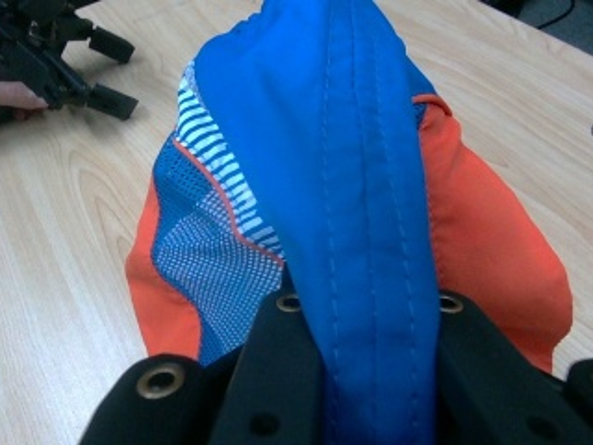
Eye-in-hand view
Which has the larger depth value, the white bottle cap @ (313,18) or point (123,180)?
I can't tell, because I don't see any white bottle cap.

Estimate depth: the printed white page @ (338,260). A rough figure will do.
I can't tell, because I don't see any printed white page.

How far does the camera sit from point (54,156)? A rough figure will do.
15in

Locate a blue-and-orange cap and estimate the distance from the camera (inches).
(349,175), 3in

